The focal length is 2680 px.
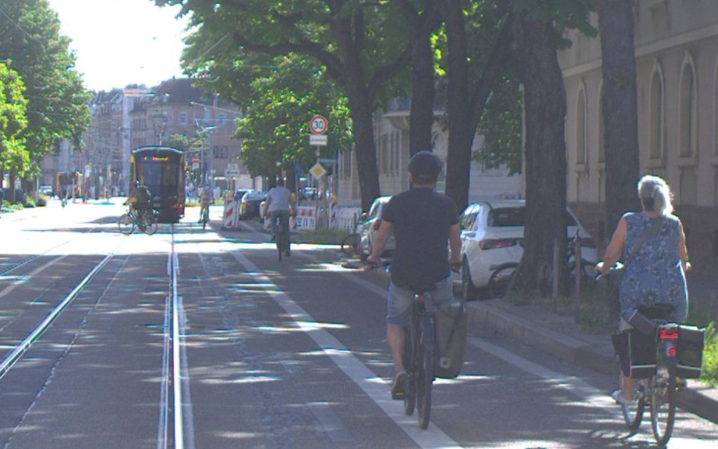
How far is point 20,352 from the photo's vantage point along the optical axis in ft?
81.3

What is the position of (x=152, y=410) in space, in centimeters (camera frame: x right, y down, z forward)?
(-143, 127, 1844)

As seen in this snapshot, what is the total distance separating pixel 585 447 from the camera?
17.0 meters

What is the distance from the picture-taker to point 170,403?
19.2 m

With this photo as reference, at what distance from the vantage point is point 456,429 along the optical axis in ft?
57.9

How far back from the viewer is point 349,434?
17.1m

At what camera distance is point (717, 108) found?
47.9 m

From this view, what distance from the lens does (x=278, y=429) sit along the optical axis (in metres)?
17.5

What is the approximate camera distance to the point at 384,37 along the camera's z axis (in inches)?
2573

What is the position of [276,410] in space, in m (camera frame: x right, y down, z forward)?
(-0.58, 1.29, 18.70)

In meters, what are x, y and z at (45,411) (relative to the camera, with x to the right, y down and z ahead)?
(-2.14, 1.27, 18.25)

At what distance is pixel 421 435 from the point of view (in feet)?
56.5
